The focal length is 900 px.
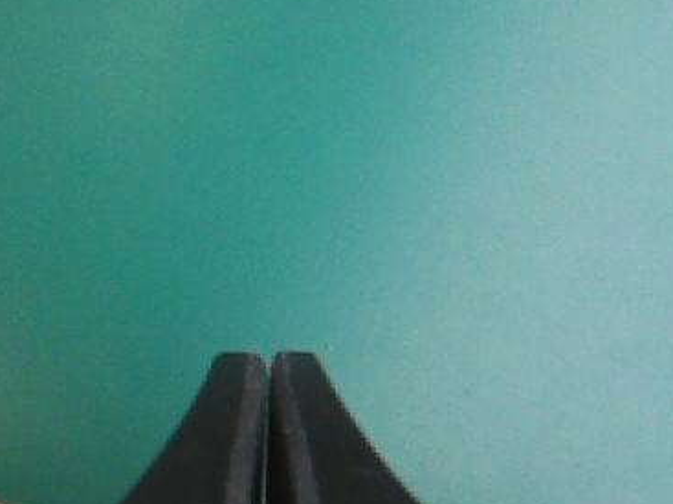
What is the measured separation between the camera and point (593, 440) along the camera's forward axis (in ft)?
1.092

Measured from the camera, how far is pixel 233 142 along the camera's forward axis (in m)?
0.388

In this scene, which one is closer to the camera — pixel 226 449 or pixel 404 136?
pixel 226 449

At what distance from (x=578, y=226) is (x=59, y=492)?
22.3 cm

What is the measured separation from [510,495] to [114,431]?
0.149 metres

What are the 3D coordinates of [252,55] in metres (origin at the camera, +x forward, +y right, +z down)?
(0.400, -0.038, -0.088)

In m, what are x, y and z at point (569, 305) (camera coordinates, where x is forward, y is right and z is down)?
(0.348, 0.085, 0.019)

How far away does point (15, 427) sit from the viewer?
0.360m

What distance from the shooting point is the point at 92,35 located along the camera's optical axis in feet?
1.355

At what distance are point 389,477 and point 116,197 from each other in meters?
0.315

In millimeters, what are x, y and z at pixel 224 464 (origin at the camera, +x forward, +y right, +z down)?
(90, -11, 21)

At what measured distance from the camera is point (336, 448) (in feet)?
0.311

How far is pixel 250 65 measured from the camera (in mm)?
399

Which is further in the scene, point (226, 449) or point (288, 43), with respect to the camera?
point (288, 43)

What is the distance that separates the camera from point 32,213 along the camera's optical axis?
388 millimetres

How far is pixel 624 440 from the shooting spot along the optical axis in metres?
0.332

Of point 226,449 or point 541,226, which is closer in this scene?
point 226,449

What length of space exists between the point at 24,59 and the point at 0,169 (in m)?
0.057

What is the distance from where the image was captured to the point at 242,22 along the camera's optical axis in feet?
1.333

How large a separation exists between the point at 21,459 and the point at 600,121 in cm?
26.5

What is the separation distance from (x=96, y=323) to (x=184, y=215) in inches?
2.26
